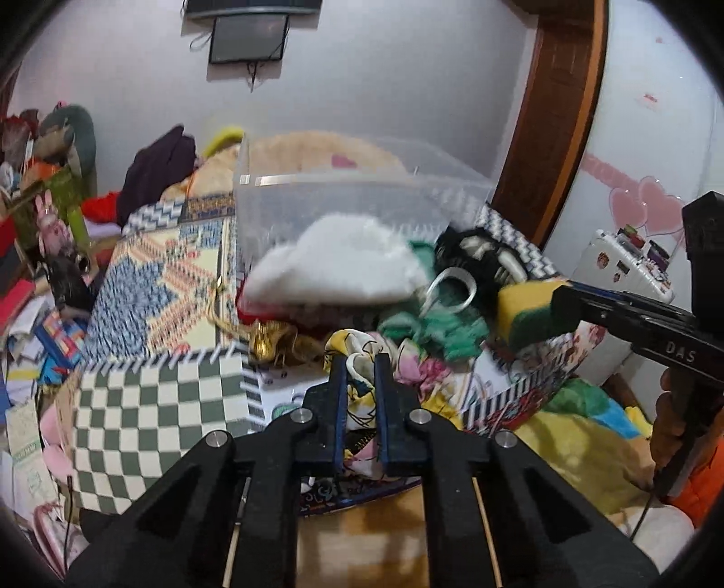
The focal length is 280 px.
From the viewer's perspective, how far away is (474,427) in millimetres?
153

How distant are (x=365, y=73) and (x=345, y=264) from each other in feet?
5.707

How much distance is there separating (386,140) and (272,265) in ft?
1.010

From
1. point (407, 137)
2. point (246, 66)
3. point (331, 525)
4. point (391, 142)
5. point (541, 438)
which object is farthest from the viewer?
point (407, 137)

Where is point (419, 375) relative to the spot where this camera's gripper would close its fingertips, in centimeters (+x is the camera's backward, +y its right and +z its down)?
(-1.4, 3.1, 1.0)

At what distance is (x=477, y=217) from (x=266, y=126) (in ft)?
4.968

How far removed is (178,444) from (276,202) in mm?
182

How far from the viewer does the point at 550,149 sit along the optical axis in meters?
1.582

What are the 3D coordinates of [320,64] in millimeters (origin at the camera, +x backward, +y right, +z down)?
(-1173, -240, -1296)

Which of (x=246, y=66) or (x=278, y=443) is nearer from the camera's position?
(x=278, y=443)

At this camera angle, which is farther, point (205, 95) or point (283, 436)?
point (205, 95)

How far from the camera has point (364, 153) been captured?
35.2 centimetres

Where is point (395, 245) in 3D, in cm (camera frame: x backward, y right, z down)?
(-18.0, 2.1, -3.0)

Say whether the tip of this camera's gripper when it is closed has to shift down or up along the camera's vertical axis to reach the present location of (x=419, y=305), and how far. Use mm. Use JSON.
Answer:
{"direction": "up", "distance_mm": 27}

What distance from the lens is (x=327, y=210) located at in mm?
225

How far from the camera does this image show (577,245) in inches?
43.02

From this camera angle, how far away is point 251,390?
14.6 centimetres

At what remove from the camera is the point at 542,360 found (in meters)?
0.193

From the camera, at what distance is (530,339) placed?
16.5 centimetres

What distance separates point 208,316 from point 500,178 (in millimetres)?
2614

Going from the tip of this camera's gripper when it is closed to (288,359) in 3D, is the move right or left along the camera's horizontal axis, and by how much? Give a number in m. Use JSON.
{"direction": "left", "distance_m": 0.044}

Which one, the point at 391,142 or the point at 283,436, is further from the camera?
the point at 391,142

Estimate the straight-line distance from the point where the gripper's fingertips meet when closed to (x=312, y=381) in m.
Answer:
0.044

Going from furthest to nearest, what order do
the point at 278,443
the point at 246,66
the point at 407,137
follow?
the point at 407,137, the point at 246,66, the point at 278,443

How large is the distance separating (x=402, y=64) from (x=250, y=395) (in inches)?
75.90

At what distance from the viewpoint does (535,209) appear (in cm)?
186.3

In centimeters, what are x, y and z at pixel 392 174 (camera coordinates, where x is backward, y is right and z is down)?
(-22.2, 2.6, -10.0)
